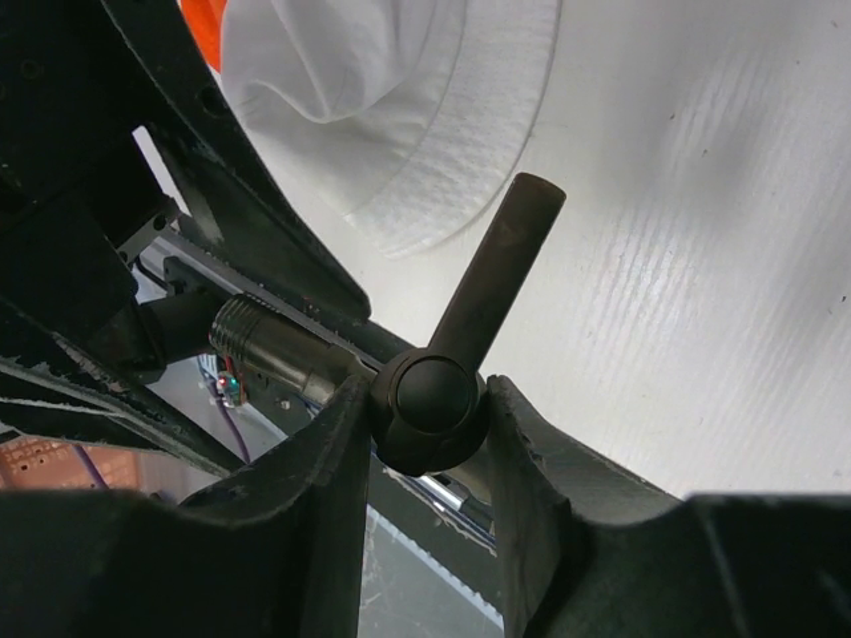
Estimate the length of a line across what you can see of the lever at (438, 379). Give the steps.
Actual size ≈ 6.1 cm
Edge pixels: (407, 473), (492, 221)
Size in pixels = √((492 - 407)² + (473 - 221)²) = 266 px
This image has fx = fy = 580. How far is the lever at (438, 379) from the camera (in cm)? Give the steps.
Depth = focal length × actual size / size in pixels = 580 × 6.1 / 266 = 13.3 cm
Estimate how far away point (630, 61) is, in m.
0.247
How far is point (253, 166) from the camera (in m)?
0.172
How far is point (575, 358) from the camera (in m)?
0.305
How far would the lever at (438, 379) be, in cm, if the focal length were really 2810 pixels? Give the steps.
Depth = focal length × actual size / size in pixels = 2810 × 6.1 / 266 = 64.4 cm
